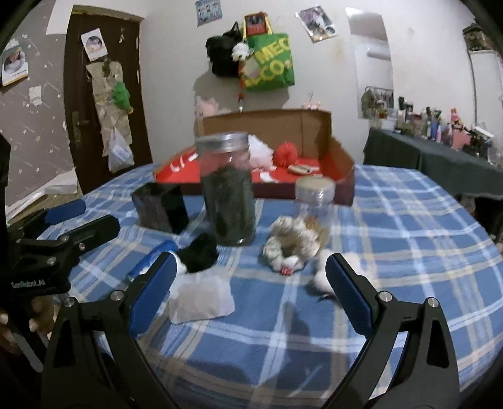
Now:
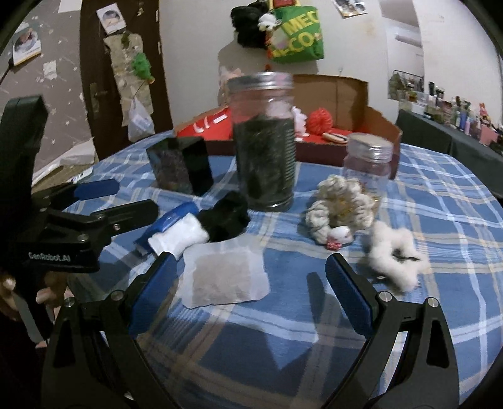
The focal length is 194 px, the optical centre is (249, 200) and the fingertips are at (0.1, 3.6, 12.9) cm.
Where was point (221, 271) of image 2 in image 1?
[198, 295]
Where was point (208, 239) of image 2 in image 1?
[187, 271]
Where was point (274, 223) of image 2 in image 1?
[238, 256]
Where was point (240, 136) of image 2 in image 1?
[207, 187]
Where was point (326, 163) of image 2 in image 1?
[287, 198]
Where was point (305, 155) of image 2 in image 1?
[267, 193]
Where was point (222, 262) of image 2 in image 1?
[198, 289]
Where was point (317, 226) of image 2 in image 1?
[272, 258]
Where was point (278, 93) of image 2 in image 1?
[237, 152]
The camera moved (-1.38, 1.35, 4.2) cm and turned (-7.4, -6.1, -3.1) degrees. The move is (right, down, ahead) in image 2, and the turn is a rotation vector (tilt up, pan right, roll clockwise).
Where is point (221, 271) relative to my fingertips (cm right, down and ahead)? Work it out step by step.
Match in image 1: (198, 295)
Lens distortion: too large to triangulate
Depth by eye ≈ 12.8 cm
Right of the camera ≈ -2.0 cm
Down from the camera ≈ 4.9 cm
From the fingertips = (right, down, depth) - fingertips = (-2.0, 4.9, 12.8) - (0.1, 3.6, 12.9) = (-2.1, 1.3, -0.1) cm
Between the fingers? maybe
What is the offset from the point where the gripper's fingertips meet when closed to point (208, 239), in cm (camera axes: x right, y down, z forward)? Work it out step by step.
Match in image 1: (187, 271)
Lens distortion: small
Corrected for the turn = (187, 271) rotated by (7.4, 6.1, 3.1) degrees = (208, 240)
Parallax in y = 240 - 239 = 1 px, too small to triangulate
Depth by eye ≈ 15.8 cm
Right of the camera = (x - centre x) * depth / focal length = (208 - 249) * 15.8 / 194 = -3.3 cm
Down from the camera = (y - centre y) * depth / focal length = (239 - 200) * 15.8 / 194 = 3.2 cm
From the fingertips = (right, down, depth) - fingertips = (-3.3, 3.2, 15.8) - (0.1, 3.6, 12.9) = (-3.4, -0.4, 2.9) cm
Between the fingers? no
